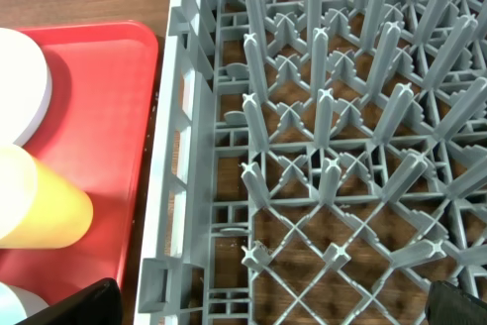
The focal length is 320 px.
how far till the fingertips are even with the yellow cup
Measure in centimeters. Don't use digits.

Fifteen centimetres

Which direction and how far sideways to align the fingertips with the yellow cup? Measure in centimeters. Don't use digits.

Left twenty centimetres

